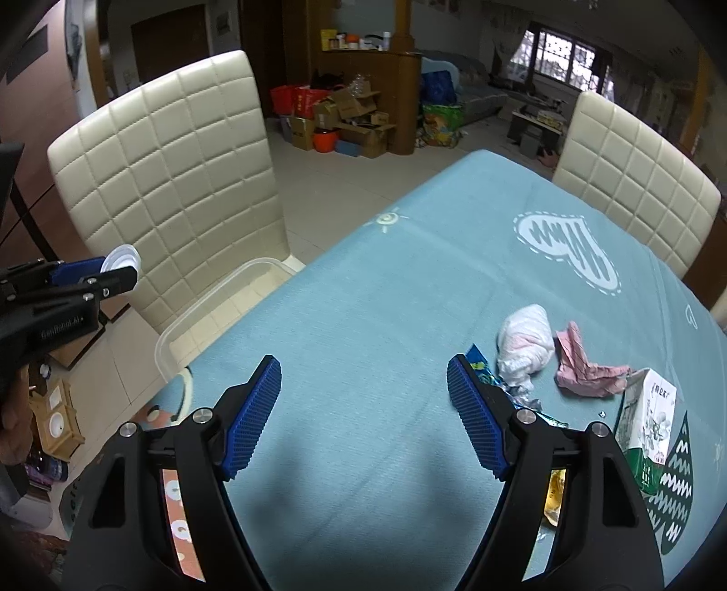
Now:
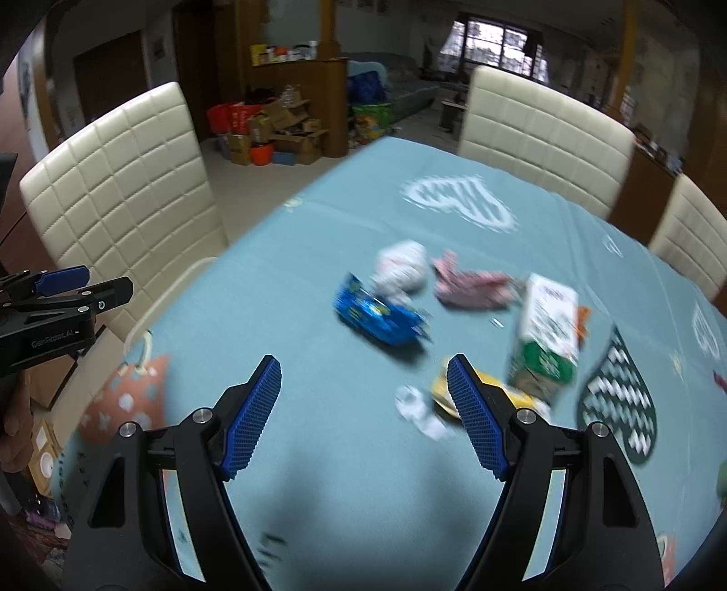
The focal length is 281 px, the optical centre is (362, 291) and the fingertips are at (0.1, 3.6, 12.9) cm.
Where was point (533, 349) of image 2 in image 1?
[637, 456]
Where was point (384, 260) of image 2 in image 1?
[517, 337]
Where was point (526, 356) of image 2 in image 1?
[628, 460]
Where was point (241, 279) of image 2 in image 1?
[324, 321]
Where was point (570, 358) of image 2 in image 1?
[659, 464]
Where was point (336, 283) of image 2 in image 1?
[448, 350]
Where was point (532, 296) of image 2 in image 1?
[645, 396]
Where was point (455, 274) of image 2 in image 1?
[589, 365]
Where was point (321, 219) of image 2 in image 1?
[425, 250]
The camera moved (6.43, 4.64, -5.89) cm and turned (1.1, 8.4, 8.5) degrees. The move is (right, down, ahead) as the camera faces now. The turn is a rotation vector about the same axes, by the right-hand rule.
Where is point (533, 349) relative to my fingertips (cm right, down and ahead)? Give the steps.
In image 1: (637, 456)
Lens distortion: too large to triangulate
Depth ~ 17.7 cm
Right of the camera ~ 12.6 cm
Down from the camera ~ 4.2 cm
From the fingertips = (right, down, depth) - fingertips = (12.6, 4.2, 17.7) - (0.1, 3.6, 12.9) = (12.5, 0.6, 4.8) cm
Is that point where the fingertips would close? no
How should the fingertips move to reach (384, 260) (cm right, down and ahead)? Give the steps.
In image 1: (517, 337)
Lens distortion: too large to triangulate
Depth ~ 24.9 cm
Right of the camera = (x - centre x) * depth / focal length = (384 - 362) * 24.9 / 281 = 1.9 cm
Down from the camera = (y - centre y) * depth / focal length = (260 - 291) * 24.9 / 281 = -2.7 cm
From the fingertips = (right, down, depth) - fingertips = (1.9, -2.7, 24.9) - (0.1, 3.6, 12.9) = (1.8, -6.3, 12.0) cm
Is that point where the fingertips would close? no
